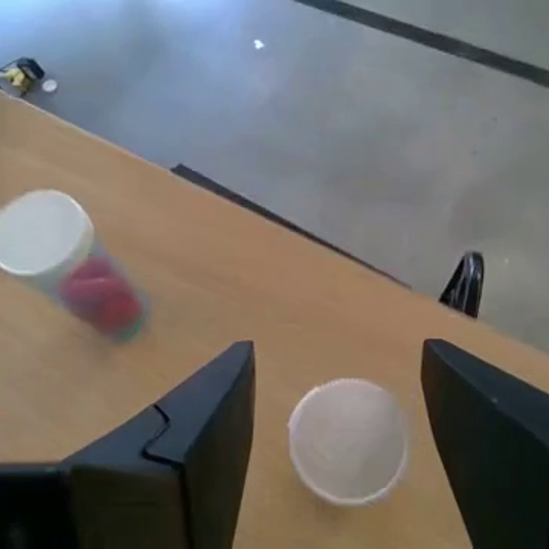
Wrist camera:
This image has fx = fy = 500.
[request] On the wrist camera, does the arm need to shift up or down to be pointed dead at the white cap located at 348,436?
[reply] down
